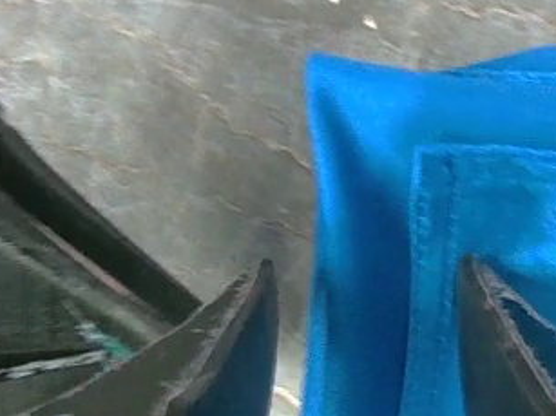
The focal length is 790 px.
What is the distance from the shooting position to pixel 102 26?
25.4 cm

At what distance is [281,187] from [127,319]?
0.215 feet

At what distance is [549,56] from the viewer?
0.535 ft

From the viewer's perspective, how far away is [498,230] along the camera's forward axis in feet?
0.495

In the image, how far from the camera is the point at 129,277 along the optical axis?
0.603ft

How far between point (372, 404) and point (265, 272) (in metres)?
0.043

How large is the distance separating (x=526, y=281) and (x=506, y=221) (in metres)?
0.012

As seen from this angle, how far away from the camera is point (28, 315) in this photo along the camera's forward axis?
15.3cm

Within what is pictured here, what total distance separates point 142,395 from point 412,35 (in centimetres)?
12.6

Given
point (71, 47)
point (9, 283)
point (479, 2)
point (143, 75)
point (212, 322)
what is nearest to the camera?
point (212, 322)

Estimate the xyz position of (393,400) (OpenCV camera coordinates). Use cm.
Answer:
(2.5, 4.1, 16.5)

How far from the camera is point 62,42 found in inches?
10.42

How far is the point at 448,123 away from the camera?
0.155 metres

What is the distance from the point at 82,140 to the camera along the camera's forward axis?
10.09 inches

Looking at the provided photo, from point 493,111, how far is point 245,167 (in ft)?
0.266

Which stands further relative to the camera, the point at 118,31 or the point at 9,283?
the point at 118,31

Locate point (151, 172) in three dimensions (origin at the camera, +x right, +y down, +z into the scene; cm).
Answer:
(-3.6, -1.1, 23.7)

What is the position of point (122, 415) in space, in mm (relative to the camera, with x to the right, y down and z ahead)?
(-15, 21, 81)

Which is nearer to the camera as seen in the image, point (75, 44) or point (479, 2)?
point (479, 2)

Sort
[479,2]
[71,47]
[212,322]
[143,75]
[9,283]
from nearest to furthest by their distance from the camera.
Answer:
1. [212,322]
2. [9,283]
3. [479,2]
4. [143,75]
5. [71,47]

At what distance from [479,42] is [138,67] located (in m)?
0.111

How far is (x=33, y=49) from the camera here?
274 mm
